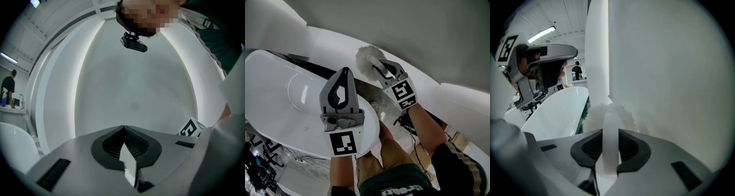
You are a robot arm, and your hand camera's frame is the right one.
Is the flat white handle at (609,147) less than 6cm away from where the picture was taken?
nope
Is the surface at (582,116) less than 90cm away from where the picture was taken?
yep
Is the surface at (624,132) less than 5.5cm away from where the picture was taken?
nope
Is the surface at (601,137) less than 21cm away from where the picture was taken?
yep
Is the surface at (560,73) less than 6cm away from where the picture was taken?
nope
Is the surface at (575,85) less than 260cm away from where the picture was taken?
yep
